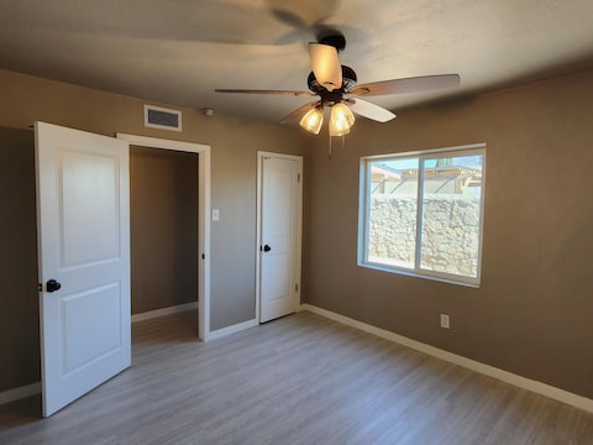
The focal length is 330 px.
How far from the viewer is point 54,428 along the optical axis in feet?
6.95

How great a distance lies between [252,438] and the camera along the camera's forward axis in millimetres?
2082

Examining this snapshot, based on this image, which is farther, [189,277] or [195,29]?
[189,277]

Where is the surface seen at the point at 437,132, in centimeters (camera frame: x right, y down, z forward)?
(132, -84, 316)

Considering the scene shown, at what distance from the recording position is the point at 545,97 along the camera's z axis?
255cm

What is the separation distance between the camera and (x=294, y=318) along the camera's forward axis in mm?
4203

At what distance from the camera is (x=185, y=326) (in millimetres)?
3889

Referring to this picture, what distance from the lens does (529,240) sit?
267cm

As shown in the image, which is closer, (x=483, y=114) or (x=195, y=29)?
(x=195, y=29)

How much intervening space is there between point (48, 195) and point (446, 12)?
2587 mm

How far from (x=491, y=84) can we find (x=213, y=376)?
3.25m

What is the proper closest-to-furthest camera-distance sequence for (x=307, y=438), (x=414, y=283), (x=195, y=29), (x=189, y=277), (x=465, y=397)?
(x=195, y=29)
(x=307, y=438)
(x=465, y=397)
(x=414, y=283)
(x=189, y=277)

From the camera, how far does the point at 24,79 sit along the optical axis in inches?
93.5

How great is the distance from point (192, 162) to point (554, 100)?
3.83 meters

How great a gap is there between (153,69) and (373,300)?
10.00 feet

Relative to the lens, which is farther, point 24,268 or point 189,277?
point 189,277

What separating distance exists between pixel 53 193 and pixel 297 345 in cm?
251

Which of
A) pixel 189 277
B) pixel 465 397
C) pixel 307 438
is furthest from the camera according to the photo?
pixel 189 277

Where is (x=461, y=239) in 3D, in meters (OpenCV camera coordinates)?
(1.53, 0.16, 3.14)

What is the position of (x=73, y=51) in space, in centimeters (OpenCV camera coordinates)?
(-137, -105, 203)

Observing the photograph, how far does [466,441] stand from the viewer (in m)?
2.11

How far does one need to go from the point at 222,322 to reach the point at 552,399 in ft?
9.68

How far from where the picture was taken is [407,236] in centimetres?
356
